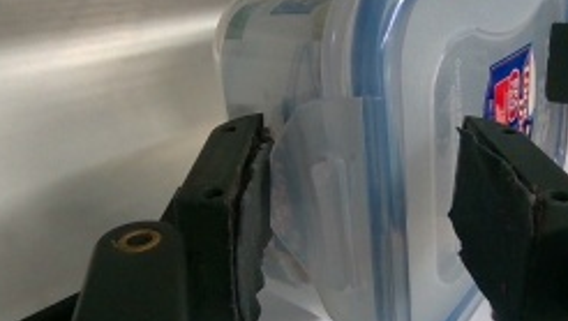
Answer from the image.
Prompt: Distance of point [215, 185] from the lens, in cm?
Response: about 7.7 cm

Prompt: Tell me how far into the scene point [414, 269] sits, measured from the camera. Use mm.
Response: about 98 mm

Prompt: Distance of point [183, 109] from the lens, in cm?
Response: about 16.1 cm

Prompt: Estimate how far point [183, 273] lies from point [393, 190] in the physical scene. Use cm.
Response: about 4.2 cm

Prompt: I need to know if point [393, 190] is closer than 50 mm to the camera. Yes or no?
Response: no

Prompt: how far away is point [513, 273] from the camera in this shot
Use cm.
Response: about 7.6 cm

